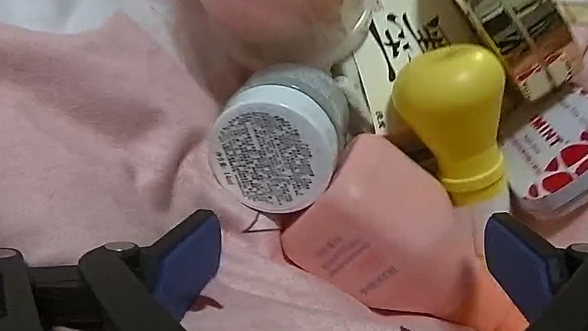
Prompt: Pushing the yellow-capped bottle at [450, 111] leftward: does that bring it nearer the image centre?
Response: yes

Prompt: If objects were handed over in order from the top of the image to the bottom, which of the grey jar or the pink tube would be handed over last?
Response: the pink tube

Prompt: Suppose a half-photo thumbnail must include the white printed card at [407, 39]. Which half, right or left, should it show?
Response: right

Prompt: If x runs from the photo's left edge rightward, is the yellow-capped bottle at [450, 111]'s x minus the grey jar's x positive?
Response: yes

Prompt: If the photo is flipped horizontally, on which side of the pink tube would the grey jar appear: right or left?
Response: right

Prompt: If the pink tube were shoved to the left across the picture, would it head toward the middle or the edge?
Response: the middle

